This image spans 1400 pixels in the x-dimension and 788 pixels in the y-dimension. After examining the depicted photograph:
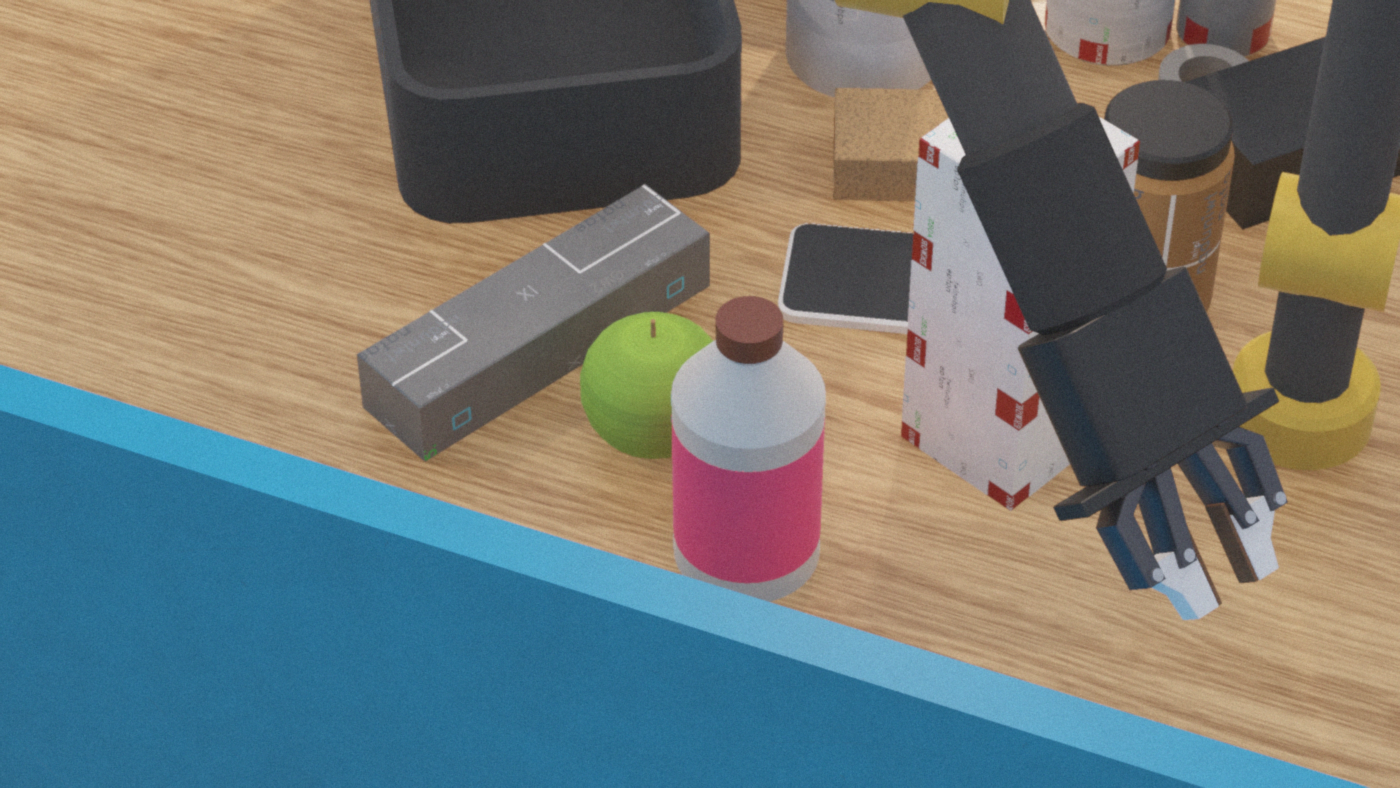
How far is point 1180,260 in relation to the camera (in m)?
1.527

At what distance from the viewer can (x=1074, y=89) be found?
5.601 feet

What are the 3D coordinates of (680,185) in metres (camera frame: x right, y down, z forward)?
(-0.010, -0.110, 1.638)

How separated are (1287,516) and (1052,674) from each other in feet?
0.508

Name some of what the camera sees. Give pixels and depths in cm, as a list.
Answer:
- bottle (748, 456): 137.4 cm

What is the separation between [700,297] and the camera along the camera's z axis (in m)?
1.591

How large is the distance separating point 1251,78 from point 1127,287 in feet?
2.098

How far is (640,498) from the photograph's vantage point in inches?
58.77

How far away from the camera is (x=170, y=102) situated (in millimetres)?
1702

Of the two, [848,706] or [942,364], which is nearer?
[848,706]

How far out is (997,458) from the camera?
1.470m

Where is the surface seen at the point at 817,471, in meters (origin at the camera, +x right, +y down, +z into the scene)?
(0.054, 0.035, 1.410)

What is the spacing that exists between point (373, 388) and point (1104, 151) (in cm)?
56.6

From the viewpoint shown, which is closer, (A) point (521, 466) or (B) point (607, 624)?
(B) point (607, 624)

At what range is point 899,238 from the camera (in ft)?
5.283

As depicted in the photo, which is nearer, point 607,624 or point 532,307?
point 607,624

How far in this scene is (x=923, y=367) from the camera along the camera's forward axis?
147.5 centimetres

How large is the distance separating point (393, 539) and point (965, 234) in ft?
1.362
